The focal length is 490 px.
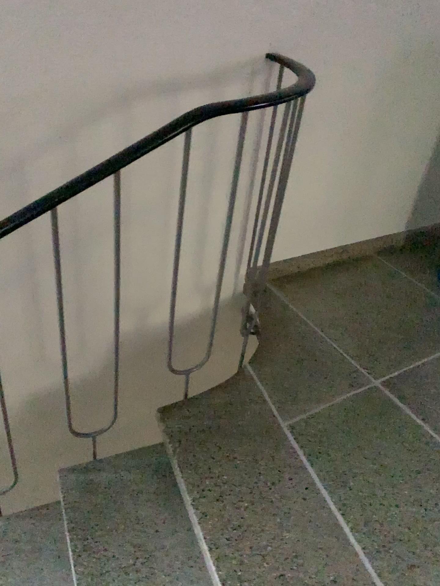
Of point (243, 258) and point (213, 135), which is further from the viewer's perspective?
point (243, 258)

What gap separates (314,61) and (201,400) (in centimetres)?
122

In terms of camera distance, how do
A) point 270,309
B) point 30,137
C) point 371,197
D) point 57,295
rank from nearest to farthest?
point 30,137 < point 57,295 < point 270,309 < point 371,197

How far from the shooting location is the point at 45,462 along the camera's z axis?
6.89ft

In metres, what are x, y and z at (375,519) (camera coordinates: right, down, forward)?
(0.41, 0.61, 1.28)

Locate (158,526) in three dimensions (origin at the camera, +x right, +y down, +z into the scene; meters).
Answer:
(-0.17, 0.68, 1.38)

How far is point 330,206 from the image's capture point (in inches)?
85.4

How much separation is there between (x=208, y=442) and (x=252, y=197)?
3.07ft

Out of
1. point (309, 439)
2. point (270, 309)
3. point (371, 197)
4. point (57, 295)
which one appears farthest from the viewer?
point (371, 197)

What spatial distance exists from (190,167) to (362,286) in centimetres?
100

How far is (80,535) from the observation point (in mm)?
1358

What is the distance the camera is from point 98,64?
1.33 meters

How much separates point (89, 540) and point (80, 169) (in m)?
1.06

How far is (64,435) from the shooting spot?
2.09 meters

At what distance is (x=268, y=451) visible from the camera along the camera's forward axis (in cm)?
143

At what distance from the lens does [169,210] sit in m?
1.72

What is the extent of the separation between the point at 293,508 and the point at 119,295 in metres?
0.85

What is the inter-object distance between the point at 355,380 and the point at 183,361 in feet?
2.63

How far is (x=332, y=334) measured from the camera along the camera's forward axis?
191cm

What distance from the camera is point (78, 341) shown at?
1832 mm

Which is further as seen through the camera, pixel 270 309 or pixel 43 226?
pixel 270 309

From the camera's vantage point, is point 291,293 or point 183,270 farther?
point 291,293

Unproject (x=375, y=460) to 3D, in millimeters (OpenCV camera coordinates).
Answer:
(461, 511, 1438)
